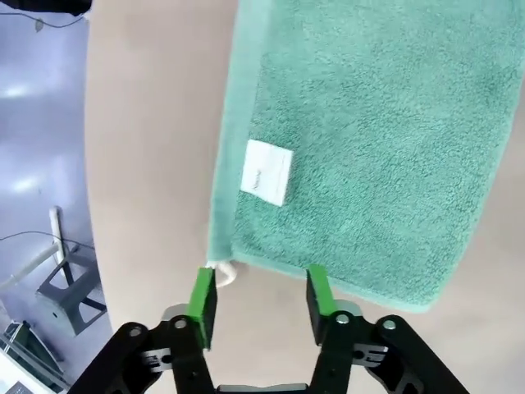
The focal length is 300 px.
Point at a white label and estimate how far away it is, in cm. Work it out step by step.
Pixel: (270, 171)
Edges: (260, 198), (271, 144)
Size in the image = sqrt((271 - 260)**2 + (198 - 144)**2) = 55 px
Physical size ~ 3.4 cm
Depth = focal length * physical size / size in the image = 300 * 3.4 / 55 = 18.5 cm
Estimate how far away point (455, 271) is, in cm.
17.4
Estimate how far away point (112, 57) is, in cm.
16.8
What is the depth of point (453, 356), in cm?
20.3
